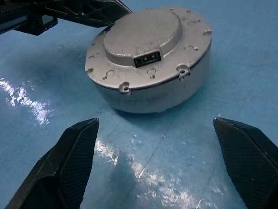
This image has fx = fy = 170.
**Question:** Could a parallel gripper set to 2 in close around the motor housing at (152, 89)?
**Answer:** No

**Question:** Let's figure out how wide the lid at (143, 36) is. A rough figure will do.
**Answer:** 3 in

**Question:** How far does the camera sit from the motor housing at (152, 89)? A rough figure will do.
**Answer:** 4 in

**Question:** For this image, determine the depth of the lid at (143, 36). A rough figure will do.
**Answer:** 5 in

